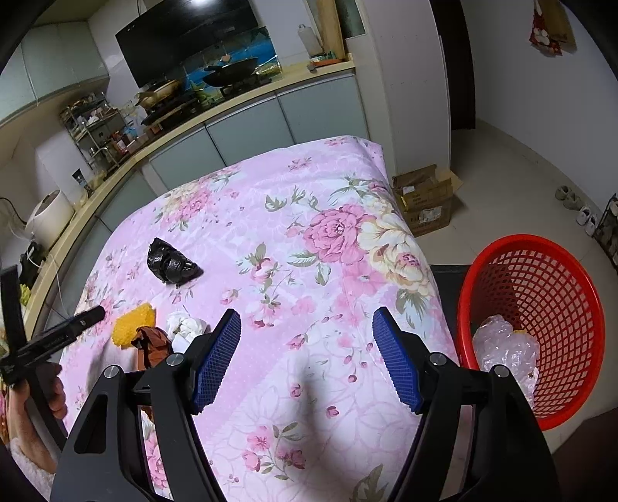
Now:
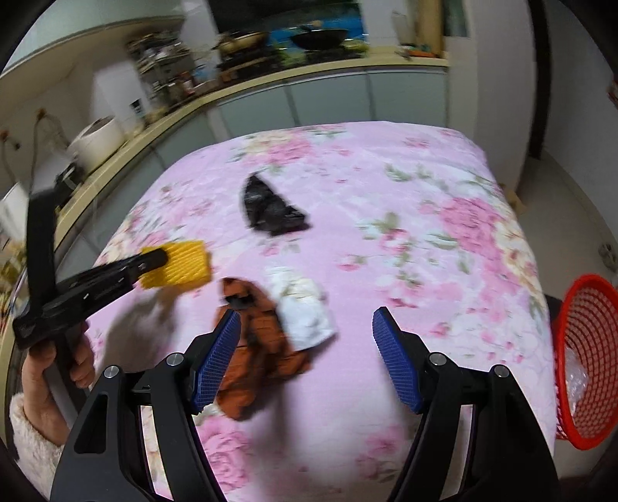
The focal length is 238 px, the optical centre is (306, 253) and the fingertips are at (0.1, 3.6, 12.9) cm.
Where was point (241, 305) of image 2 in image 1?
[141, 345]
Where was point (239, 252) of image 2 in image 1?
[159, 304]
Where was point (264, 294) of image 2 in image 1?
[157, 335]
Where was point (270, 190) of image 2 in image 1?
[171, 249]
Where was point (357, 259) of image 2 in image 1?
[233, 292]
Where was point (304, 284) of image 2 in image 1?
[188, 322]
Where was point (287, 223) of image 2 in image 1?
[184, 274]
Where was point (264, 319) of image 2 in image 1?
[157, 352]
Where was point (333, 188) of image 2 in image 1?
[221, 233]
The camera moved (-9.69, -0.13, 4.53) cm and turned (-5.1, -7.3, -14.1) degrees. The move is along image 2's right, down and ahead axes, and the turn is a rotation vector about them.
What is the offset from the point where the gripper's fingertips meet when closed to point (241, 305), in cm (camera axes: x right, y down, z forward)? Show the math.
Same point in image 1: (141, 345)
Lens distortion: too large to triangulate
Depth by eye ≈ 14.1 cm
Right of the camera ≈ -4.0 cm
Down from the camera ≈ 3.2 cm
From the fingertips = (right, down, depth) - fingertips = (-4.0, 3.2, 14.1) - (0.1, 3.6, 12.9) = (-4.1, -0.4, 1.2) cm
Would closing now pinch that exact spot? maybe
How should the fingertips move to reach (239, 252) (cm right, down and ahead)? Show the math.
Same point in image 1: (159, 304)
Lens distortion: too large to triangulate
Depth by eye ≈ 24.9 cm
Right of the camera ≈ -7.2 cm
Down from the camera ≈ -0.1 cm
From the fingertips = (right, down, depth) - fingertips = (-7.2, -0.1, 24.9) - (0.1, 3.6, 12.9) = (-7.3, -3.7, 12.0) cm
Would closing now pinch that exact spot? no
